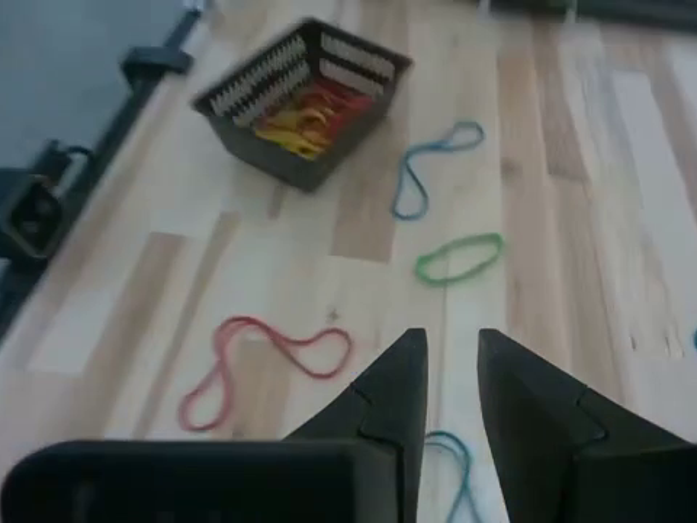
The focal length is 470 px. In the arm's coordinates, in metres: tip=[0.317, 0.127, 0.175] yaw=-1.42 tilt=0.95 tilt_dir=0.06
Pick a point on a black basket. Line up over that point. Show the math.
Black basket: pixel (317, 51)
Where the gripper would land: (388, 483)
Offset right in the image ≈ -0.078 m
Offset up in the image ≈ 0.360 m
Image right, in the arm's axes = (cos(yaw), sin(yaw)) = (cos(-1.42), sin(-1.42)) = (0.150, -0.989)
Image up, in the arm's axes = (-sin(yaw), cos(yaw)) = (0.989, 0.150)
Move = offset right · image right + offset up · image up = -0.078 · (0.150, -0.989) + 0.360 · (0.989, 0.150) = (0.344, 0.131) m
New position = tip + move = (0.317, 0.127) + (0.344, 0.131) = (0.661, 0.258) m
Length of the move = √(0.344² + 0.131²) = 0.368 m
Already lined up (within 0.02 m)? 0.368 ≥ 0.02, so no
